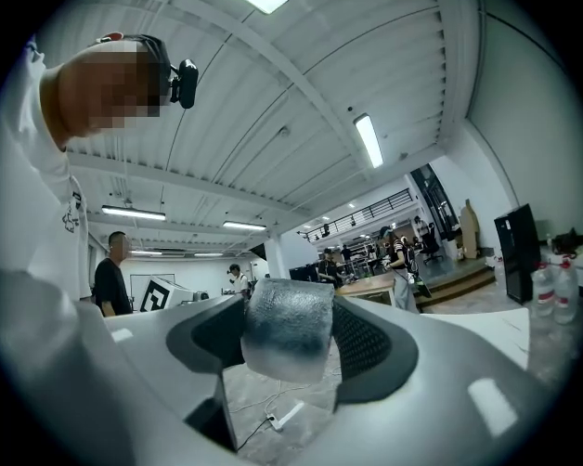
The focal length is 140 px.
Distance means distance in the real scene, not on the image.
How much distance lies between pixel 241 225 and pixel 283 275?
7.714 feet

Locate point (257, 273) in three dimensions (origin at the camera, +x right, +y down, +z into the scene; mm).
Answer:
(-1441, 1728, 5783)

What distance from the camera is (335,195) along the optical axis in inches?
143.79

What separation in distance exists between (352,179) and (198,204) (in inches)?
137.75

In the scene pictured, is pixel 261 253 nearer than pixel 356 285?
No

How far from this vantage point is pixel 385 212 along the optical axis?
5.775 metres

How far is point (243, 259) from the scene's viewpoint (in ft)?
19.776

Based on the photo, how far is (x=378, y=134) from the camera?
1754 millimetres

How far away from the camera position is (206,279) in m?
4.916

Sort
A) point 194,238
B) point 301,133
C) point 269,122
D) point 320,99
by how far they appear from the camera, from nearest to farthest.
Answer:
point 320,99
point 269,122
point 301,133
point 194,238

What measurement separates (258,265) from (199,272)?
8.045 feet

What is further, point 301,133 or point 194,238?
point 194,238

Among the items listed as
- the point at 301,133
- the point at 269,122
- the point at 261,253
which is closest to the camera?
the point at 269,122

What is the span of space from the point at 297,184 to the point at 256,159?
3.596 feet

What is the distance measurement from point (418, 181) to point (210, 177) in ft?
28.051

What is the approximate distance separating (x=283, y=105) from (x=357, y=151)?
1.405 m

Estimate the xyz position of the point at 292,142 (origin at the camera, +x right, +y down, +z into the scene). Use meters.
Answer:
(0.021, -1.268, 1.754)

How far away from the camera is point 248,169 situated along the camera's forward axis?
2064 millimetres

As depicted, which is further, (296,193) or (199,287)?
(199,287)

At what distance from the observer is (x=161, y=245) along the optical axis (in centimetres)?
382.7

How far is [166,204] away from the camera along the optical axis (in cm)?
225.5

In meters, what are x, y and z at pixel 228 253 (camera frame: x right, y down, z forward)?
(-2.569, 0.869, 5.456)

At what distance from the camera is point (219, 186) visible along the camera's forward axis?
7.224 feet
